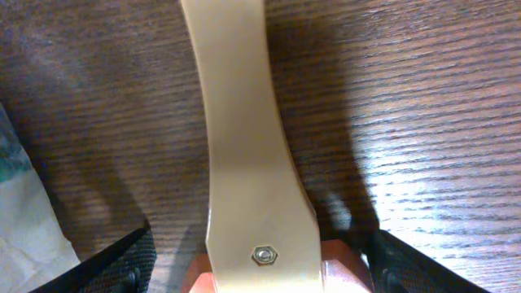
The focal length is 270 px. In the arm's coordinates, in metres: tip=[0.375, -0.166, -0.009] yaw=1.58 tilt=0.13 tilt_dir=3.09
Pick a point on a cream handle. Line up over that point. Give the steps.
Cream handle: at (236, 122)
Spot straight below the gripper: (257, 242)
Offset right in the image ≈ -0.006 m
Offset up in the image ≈ 0.047 m
Image right, in the arm's axes = (cos(yaw), sin(yaw)) = (cos(1.58), sin(1.58)) = (-0.009, 1.000)
Image up, in the arm's axes = (-sin(yaw), cos(yaw)) = (-1.000, -0.009)
Move = offset right × image right + offset up × image up = -0.006 × (-0.009, 1.000) + 0.047 × (-1.000, -0.009) = (-0.047, -0.006) m
Goal = tip + move = (0.375, -0.166) + (-0.047, -0.006) = (0.328, -0.172) m
Distance to move = √((-0.047)² + (-0.006)²) = 0.047 m
Lined up before the move (within 0.02 m)? 0.047 ≥ 0.02, so no
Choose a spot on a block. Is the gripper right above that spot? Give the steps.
Block: at (342, 273)
Spot straight below the gripper: (257, 242)
Offset right in the image ≈ 0.026 m
Offset up in the image ≈ 0.001 m
Image right, in the arm's axes = (cos(yaw), sin(yaw)) = (cos(1.58), sin(1.58)) = (-0.009, 1.000)
Image up, in the arm's axes = (-sin(yaw), cos(yaw)) = (-1.000, -0.009)
Move = offset right × image right + offset up × image up = 0.026 × (-0.009, 1.000) + 0.001 × (-1.000, -0.009) = (-0.001, 0.026) m
Goal = tip + move = (0.375, -0.166) + (-0.001, 0.026) = (0.374, -0.140) m
Distance to move = √((-0.001)² + 0.026²) = 0.026 m
Lined up (within 0.02 m)? 0.026 ≥ 0.02, so no
